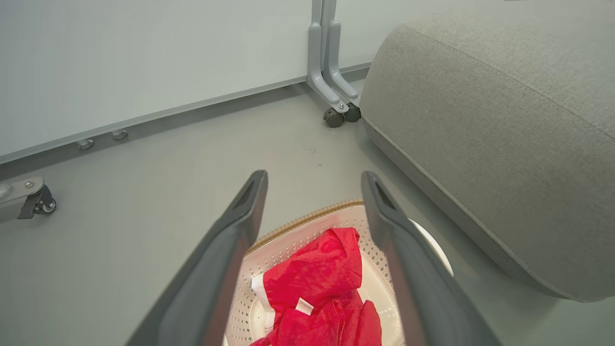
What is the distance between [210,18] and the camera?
52.9 cm

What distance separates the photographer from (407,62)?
1.428ft

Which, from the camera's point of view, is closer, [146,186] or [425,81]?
[425,81]

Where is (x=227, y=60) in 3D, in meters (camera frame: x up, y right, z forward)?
(0.276, -0.211, 0.614)

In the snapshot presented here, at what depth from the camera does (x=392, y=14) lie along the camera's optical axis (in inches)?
30.47

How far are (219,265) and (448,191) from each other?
47.5cm

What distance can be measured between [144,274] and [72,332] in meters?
0.136

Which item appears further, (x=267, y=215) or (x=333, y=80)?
(x=333, y=80)

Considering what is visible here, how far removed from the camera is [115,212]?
0.506 m

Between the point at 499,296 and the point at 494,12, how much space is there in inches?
21.56

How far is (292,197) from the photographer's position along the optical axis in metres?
0.556

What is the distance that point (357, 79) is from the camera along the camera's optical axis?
35.15 inches

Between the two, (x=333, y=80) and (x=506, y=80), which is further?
(x=333, y=80)

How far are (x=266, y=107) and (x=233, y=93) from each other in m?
0.120

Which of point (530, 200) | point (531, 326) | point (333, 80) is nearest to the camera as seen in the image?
point (530, 200)

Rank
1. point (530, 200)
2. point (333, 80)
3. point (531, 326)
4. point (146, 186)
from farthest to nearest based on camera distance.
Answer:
point (333, 80)
point (146, 186)
point (531, 326)
point (530, 200)

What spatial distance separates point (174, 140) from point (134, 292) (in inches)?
15.52

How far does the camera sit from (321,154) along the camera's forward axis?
2.131 feet

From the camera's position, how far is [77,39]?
433 millimetres

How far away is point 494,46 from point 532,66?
0.063m

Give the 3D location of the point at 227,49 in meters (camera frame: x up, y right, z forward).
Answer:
(0.296, -0.205, 0.596)

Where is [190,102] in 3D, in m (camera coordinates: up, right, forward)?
(0.172, -0.321, 0.638)

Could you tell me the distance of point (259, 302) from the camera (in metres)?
0.387
